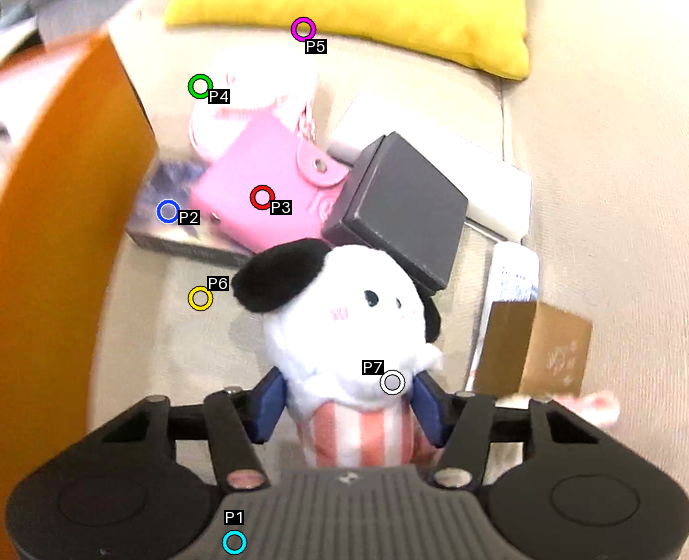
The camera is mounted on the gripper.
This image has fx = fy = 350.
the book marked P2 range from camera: 20 cm.
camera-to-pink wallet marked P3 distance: 17 cm.
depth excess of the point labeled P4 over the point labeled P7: 16 cm.
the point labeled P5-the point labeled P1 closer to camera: The point labeled P1.
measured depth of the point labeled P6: 20 cm.
